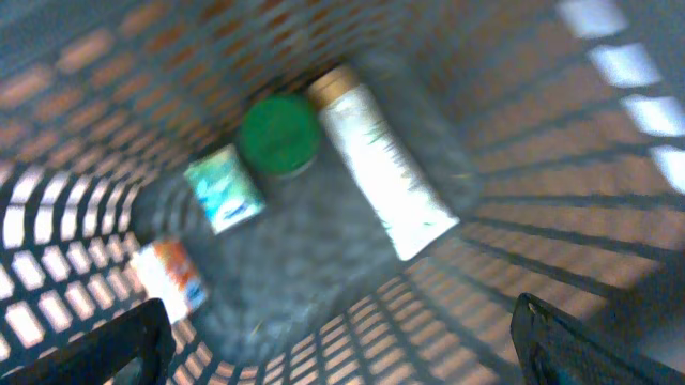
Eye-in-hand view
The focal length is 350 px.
Query: A puck slides from the teal box near (223, 189) horizontally toward the right border of the image. Will it go over the image's central vertical line?
Result: Yes
Query: Within the frame, could more equal-width items be lined up side by side to the right of the teal box near (223, 189) than to its left?
Result: Yes
Query: Which direction in the picture, right or left, would the green-lid jar travel if it were pushed directly toward the gripper?
Result: Right
